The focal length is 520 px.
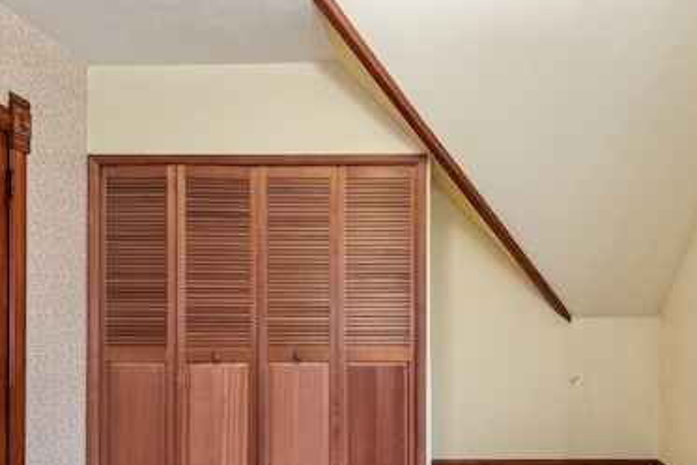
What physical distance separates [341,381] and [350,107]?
1.44m

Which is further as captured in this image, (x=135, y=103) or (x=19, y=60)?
(x=135, y=103)

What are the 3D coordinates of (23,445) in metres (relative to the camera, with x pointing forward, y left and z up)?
(2.27, 1.40, -0.93)

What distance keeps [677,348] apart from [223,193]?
273cm

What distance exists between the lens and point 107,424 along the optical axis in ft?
8.95

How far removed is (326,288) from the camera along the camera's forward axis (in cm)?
273

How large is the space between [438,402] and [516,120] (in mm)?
1734

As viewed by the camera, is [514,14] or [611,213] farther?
[611,213]

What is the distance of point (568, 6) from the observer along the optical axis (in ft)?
7.09

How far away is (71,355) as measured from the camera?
265cm

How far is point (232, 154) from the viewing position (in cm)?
284

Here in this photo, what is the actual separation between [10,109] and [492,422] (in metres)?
2.96

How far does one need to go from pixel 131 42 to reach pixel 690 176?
9.14 ft

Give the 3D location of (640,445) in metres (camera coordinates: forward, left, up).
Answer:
(3.00, -1.84, -1.34)

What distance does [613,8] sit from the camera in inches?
84.5

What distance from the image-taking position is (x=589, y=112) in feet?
7.79

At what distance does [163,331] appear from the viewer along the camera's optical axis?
275cm

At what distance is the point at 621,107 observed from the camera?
7.68ft

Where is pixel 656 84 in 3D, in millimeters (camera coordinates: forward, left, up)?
(2271, -1356, 636)

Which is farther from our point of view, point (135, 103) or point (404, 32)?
point (135, 103)

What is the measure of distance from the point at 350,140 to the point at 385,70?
19.7 inches
